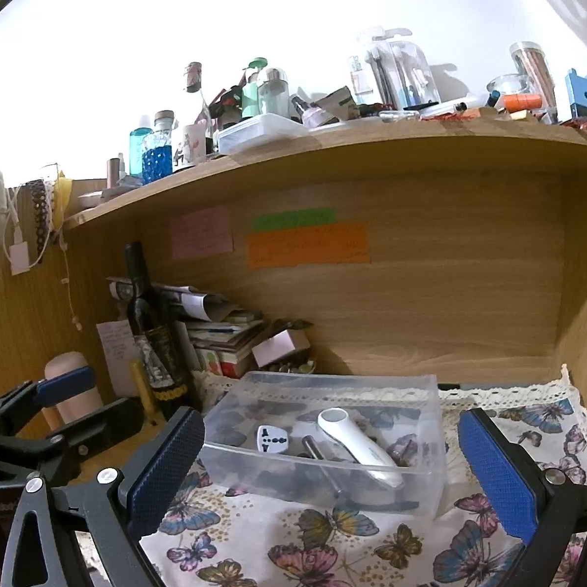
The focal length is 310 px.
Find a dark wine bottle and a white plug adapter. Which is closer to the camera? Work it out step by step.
Dark wine bottle: pixel (153, 325), depth ≈ 38.4 cm
White plug adapter: pixel (272, 438), depth ≈ 33.7 cm
Compare the depths: 33.7 < 38.4
Closer: white plug adapter
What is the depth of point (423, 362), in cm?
49.2
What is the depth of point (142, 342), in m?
0.38
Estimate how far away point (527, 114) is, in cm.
16.6
